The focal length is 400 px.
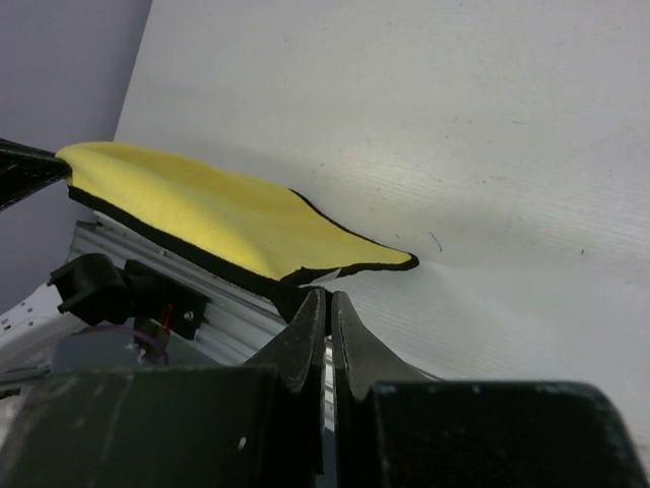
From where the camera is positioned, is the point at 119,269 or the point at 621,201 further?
the point at 119,269

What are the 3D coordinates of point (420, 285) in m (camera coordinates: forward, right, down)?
(0.434, 0.095, 0.038)

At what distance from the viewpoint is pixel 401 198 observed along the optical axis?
0.454 meters

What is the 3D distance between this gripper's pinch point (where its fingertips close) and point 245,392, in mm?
117

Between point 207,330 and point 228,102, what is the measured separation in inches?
13.56

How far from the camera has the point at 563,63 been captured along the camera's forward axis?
15.07 inches

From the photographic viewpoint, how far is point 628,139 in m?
0.351

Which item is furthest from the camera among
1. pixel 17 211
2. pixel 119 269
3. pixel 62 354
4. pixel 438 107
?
pixel 62 354

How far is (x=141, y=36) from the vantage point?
78.3cm

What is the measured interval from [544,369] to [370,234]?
0.225m

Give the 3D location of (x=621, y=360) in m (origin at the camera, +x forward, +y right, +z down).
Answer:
(0.340, 0.248, 0.095)

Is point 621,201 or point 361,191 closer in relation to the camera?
point 621,201

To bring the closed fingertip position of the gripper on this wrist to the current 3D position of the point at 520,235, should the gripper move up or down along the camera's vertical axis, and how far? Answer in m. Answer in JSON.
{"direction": "up", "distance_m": 0.033}

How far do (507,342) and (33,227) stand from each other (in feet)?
2.643

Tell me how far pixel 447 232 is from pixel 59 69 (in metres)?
0.718

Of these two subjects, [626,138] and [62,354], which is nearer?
[626,138]

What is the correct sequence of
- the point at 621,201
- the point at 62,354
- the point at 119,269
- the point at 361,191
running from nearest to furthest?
the point at 621,201 < the point at 361,191 < the point at 119,269 < the point at 62,354

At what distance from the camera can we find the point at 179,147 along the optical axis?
2.150 ft

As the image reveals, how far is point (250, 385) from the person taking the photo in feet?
0.108

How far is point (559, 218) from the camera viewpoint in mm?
373

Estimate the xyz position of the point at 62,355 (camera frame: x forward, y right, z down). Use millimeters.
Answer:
(776, -532, 206)

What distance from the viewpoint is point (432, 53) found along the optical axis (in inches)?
17.75

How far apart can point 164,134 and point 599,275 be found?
2.158ft

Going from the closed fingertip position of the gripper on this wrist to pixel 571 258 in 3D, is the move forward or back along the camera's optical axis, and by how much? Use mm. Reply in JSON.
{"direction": "forward", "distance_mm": 216}

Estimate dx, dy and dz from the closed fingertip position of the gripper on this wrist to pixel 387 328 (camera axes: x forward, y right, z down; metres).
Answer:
(0.298, 0.062, 0.070)

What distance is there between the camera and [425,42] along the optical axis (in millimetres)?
457

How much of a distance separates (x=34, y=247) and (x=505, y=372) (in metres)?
0.813
